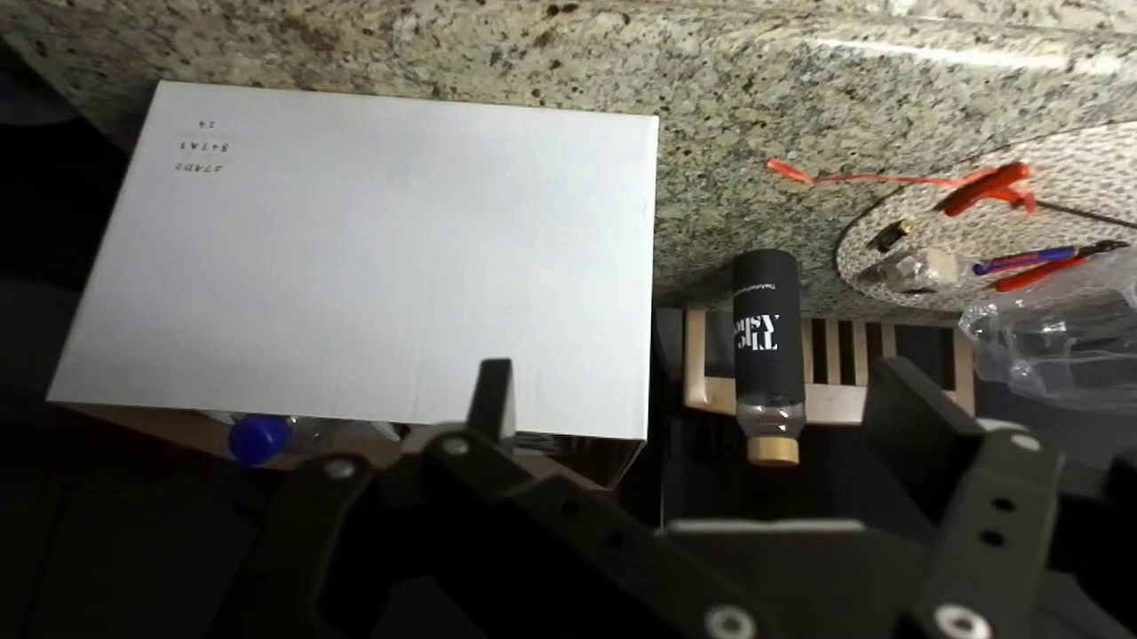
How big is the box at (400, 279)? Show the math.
Physical size ≈ 38.4 cm
Edges: (97, 258), (651, 298)
Apparent size = √((651 − 97)² + (298 − 258)²) = 555 px
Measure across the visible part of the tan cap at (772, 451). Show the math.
Physical size ≈ 4.9 cm
Edges: (747, 451), (798, 451)
Apparent size = 798 − 747 = 51 px
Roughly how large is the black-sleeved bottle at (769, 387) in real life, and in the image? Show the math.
Physical size ≈ 23.5 cm
Edges: (765, 249), (772, 464)
Apparent size = √((772 − 765)² + (464 − 249)²) = 215 px
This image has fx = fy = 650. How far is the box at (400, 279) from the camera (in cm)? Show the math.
Depth = focal length × physical size ÷ apparent size = 650 × 38.4 ÷ 555 = 45.0 cm
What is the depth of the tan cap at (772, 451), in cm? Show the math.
Depth = focal length × physical size ÷ apparent size = 650 × 4.9 ÷ 51 = 62.5 cm
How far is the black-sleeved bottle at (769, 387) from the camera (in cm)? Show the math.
Depth = focal length × physical size ÷ apparent size = 650 × 23.5 ÷ 215 = 71.0 cm
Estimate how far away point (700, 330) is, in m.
0.921
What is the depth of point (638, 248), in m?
0.467
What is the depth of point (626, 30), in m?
0.437
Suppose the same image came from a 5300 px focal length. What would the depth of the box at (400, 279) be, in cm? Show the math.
Depth = focal length × physical size ÷ apparent size = 5300 × 38.4 ÷ 555 = 366.7 cm
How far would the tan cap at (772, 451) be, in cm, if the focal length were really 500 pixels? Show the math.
Depth = focal length × physical size ÷ apparent size = 500 × 4.9 ÷ 51 = 48.0 cm
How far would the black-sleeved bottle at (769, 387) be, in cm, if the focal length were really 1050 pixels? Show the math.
Depth = focal length × physical size ÷ apparent size = 1050 × 23.5 ÷ 215 = 114.8 cm
